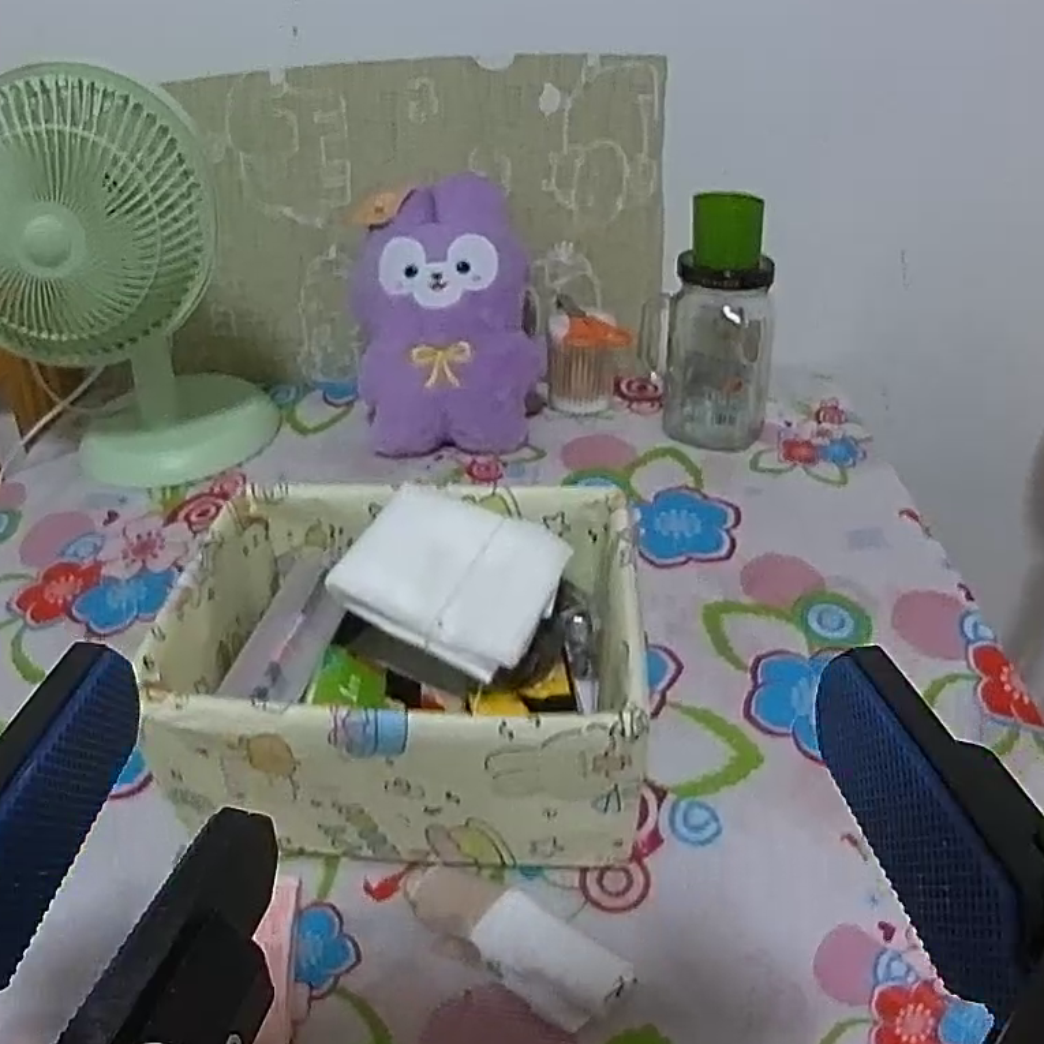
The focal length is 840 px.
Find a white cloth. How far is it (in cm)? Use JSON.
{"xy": [463, 579], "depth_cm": 35.0}
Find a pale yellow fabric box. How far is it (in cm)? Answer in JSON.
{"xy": [546, 789], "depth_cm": 28.1}
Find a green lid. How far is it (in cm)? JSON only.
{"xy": [728, 221], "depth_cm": 55.3}
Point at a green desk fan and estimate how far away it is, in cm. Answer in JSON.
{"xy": [68, 216], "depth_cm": 47.1}
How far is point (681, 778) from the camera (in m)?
0.351
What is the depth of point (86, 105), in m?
0.454
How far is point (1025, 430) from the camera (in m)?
0.753
